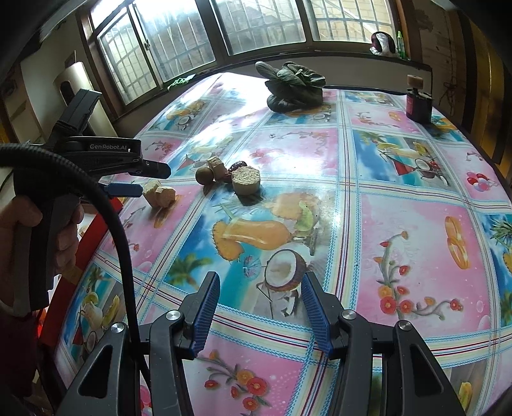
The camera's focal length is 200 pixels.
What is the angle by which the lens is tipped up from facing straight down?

around 47°

